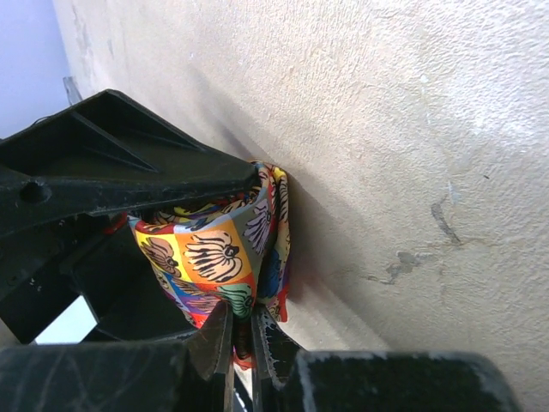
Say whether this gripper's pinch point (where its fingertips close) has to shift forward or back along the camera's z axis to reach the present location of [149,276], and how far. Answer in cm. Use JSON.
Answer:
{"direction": "forward", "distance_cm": 7.4}

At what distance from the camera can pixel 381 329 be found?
5.21 inches

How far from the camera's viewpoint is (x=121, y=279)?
0.685 ft

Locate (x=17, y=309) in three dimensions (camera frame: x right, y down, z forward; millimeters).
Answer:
(-125, 50, 171)

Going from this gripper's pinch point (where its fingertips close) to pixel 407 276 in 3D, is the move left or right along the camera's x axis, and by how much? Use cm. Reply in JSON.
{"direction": "right", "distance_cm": 5.2}

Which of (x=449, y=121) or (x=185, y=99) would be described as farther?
(x=185, y=99)

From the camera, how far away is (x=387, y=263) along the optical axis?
4.71 inches

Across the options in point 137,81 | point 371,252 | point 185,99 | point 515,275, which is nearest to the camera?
point 515,275

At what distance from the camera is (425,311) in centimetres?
11.3

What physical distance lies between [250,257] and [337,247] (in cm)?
3.3

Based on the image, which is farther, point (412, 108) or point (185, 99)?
point (185, 99)

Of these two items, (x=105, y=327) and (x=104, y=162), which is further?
(x=105, y=327)

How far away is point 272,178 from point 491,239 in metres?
0.078

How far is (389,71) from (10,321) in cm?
19.4

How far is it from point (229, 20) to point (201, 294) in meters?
0.112

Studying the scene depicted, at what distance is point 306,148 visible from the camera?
0.447 ft

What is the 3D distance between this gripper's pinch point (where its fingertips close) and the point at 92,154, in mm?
89

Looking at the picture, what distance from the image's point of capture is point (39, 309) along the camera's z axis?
18.1 cm

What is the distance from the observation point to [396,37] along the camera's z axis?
9.2cm

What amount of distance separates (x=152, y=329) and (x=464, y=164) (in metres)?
0.169

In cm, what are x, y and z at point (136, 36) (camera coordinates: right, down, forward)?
(-10.0, -12.2, 26.3)

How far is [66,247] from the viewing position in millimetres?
183

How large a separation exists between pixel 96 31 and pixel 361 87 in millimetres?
361

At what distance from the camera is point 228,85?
0.171 m

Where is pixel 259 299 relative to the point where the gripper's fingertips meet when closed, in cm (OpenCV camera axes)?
(0.6, 0.0, 0.6)

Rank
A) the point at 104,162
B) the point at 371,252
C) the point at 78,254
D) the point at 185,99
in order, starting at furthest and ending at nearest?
the point at 185,99, the point at 78,254, the point at 104,162, the point at 371,252

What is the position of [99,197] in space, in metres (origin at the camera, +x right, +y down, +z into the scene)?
(-0.064, -0.003, 0.132)
